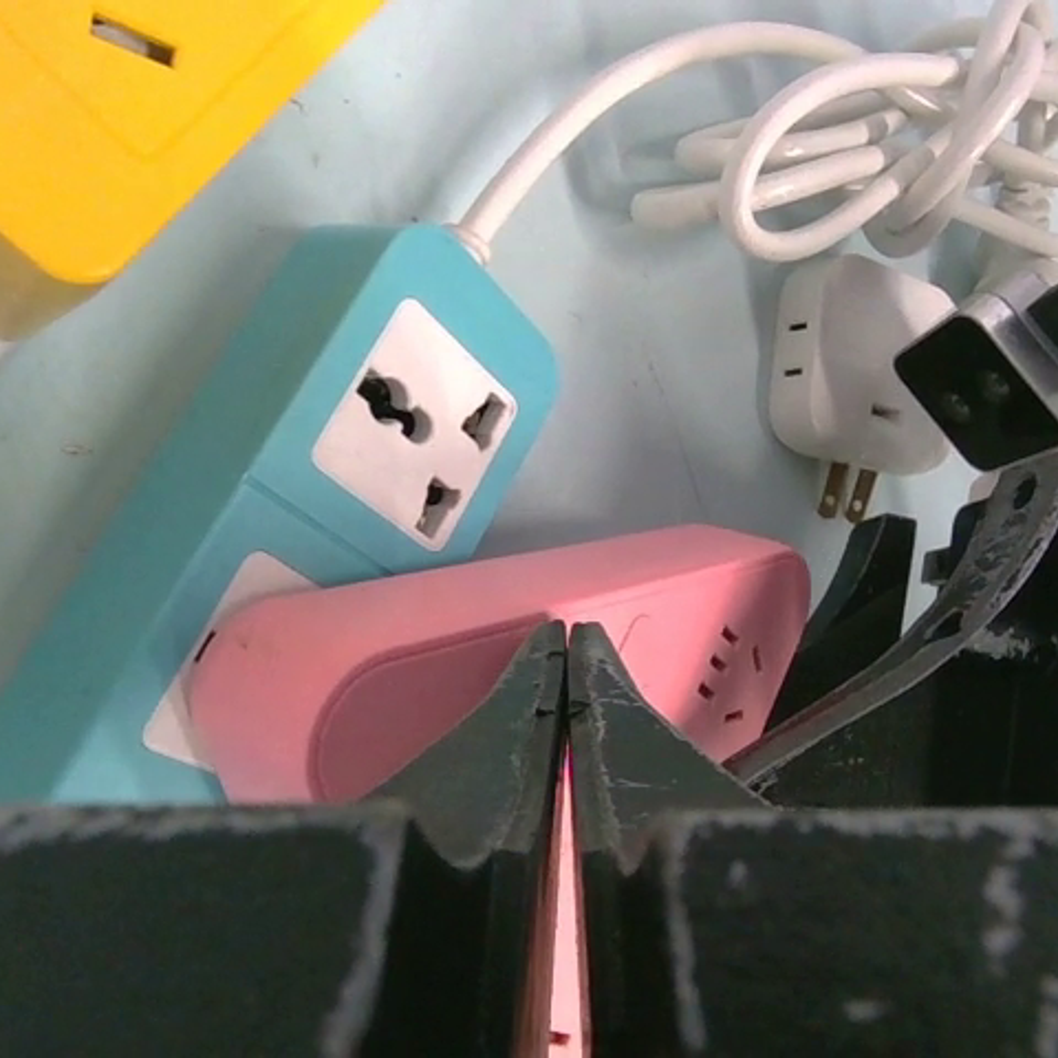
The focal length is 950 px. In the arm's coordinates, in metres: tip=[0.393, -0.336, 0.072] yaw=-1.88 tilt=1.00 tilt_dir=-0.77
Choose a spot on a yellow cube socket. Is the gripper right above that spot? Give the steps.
Yellow cube socket: pixel (3, 131)
Where the gripper would land: (388, 616)
Error right in the picture ≈ -0.078 m
Error up in the picture ≈ 0.056 m
Picture right, in the arm's axes = (cos(yaw), sin(yaw)) = (cos(-1.88), sin(-1.88)) = (-0.304, -0.953)
Picture up, in the arm's axes = (-sin(yaw), cos(yaw)) = (0.953, -0.304)
Move = error right × picture right + error up × picture up = -0.078 × (-0.304, -0.953) + 0.056 × (0.953, -0.304) = (0.077, 0.057) m
Target = tip + move = (0.393, -0.336) + (0.077, 0.057) = (0.470, -0.279) m
Distance to move = √(0.077² + 0.057²) = 0.096 m
Lined up (within 0.02 m)? 0.096 ≥ 0.02, so no
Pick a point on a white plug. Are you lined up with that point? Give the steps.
White plug: pixel (858, 307)
Where the gripper would land: (388, 616)
Error right in the picture ≈ 0.132 m
Error up in the picture ≈ 0.080 m
Picture right, in the arm's axes = (cos(yaw), sin(yaw)) = (cos(-1.88), sin(-1.88)) = (-0.304, -0.953)
Picture up, in the arm's axes = (-sin(yaw), cos(yaw)) = (0.953, -0.304)
Move = error right × picture right + error up × picture up = 0.132 × (-0.304, -0.953) + 0.080 × (0.953, -0.304) = (0.036, -0.150) m
Target = tip + move = (0.393, -0.336) + (0.036, -0.150) = (0.429, -0.486) m
Distance to move = √(0.036² + (-0.150)²) = 0.154 m
Lined up (within 0.02 m)? 0.154 ≥ 0.02, so no
